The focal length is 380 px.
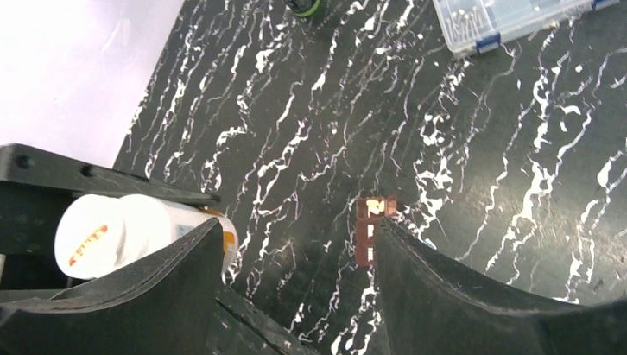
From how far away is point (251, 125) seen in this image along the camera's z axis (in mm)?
616

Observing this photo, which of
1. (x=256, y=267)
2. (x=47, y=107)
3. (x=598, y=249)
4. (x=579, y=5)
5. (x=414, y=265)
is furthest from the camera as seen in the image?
(x=47, y=107)

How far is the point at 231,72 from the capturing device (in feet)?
2.154

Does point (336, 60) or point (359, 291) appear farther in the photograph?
point (336, 60)

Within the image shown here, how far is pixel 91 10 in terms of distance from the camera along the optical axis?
25.64 inches

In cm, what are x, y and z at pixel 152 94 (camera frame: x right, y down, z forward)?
(-32.5, -16.7, 74.2)

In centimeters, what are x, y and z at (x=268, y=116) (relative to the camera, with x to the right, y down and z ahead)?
(-7.4, -9.9, 60.3)

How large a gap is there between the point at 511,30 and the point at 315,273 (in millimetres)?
384

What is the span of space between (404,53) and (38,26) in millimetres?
592

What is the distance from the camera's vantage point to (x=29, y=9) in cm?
58.2

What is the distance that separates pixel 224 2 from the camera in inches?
27.46

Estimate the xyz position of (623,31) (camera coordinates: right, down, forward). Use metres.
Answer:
(0.336, -0.158, 0.412)

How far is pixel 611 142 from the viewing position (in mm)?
398

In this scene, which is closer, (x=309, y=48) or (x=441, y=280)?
(x=441, y=280)

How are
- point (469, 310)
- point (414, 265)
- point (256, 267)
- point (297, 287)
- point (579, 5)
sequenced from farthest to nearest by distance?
point (256, 267)
point (297, 287)
point (579, 5)
point (414, 265)
point (469, 310)

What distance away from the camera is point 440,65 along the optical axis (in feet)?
1.620

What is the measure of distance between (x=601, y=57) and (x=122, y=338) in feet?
1.707

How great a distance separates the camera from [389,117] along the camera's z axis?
1.678 ft

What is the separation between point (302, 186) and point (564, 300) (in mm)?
339

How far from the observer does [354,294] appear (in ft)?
1.603

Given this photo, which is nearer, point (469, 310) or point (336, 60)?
point (469, 310)

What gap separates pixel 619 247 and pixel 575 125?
5.23 inches

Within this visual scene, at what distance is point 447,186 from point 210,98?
435 millimetres
